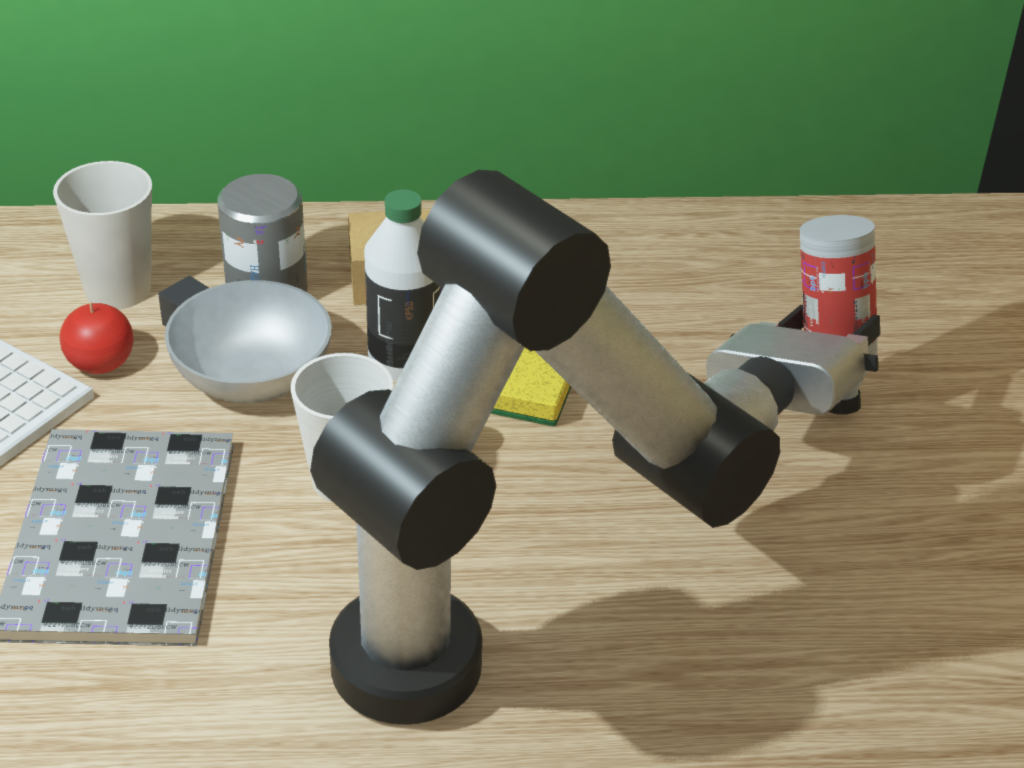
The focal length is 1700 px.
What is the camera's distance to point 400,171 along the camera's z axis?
1.902 metres

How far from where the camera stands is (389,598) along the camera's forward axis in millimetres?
1141

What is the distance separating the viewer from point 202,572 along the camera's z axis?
128.1cm

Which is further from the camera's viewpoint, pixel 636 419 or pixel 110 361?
pixel 110 361

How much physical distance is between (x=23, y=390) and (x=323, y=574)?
1.069ft

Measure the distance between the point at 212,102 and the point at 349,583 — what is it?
2.391ft

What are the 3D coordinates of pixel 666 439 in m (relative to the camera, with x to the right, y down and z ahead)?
(0.107, 0.039, 1.183)

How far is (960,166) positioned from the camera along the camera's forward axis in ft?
6.389

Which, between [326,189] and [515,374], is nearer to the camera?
[515,374]

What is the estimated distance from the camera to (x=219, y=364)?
1481mm

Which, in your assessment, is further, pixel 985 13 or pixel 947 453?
pixel 985 13

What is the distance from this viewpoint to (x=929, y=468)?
1412 millimetres

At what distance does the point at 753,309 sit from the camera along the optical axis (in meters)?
1.570

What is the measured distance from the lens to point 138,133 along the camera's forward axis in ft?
6.065

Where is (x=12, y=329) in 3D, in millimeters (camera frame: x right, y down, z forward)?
(-445, -49, 1517)

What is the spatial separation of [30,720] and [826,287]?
0.699 meters

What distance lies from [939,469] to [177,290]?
0.675 metres
